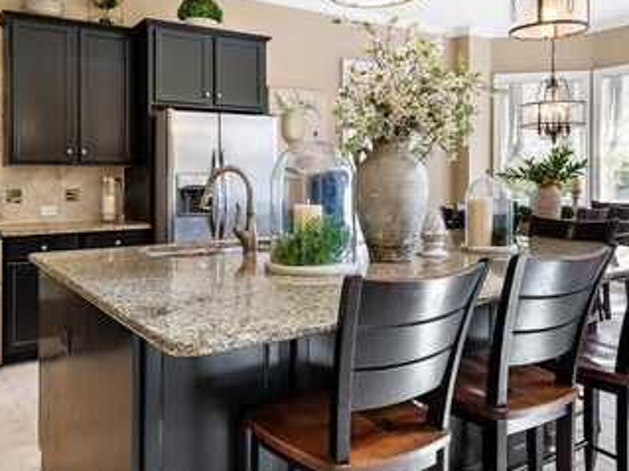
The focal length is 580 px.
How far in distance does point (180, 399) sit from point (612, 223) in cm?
203

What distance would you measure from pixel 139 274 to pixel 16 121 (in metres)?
2.77

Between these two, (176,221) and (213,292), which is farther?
(176,221)

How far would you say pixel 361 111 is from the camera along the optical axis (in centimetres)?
217

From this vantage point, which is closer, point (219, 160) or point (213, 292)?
point (213, 292)

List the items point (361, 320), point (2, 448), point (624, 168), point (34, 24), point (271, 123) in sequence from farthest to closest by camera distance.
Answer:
point (624, 168)
point (271, 123)
point (34, 24)
point (2, 448)
point (361, 320)

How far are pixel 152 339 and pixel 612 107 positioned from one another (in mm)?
6851

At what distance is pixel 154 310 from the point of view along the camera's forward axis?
1.42 meters

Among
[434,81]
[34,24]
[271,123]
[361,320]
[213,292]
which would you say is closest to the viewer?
[361,320]

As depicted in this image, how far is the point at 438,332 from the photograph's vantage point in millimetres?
1453

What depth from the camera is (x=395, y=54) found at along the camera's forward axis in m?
2.15

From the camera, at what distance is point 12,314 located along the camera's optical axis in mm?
3861

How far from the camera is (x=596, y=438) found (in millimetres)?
2622

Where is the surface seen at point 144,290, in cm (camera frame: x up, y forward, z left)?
(-15, 166, 48)

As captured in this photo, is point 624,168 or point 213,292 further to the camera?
point 624,168

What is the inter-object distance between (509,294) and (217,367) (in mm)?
816

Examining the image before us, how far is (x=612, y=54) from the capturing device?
22.0 ft

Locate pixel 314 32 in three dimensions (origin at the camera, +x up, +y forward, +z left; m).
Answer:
(2.09, 5.81, 0.01)

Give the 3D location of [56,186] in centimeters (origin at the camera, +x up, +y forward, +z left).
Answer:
(40, 450, 205)

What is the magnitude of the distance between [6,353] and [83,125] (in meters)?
1.68

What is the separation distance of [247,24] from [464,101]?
3.71m

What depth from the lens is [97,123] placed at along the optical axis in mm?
4318

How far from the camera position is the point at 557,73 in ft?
22.7
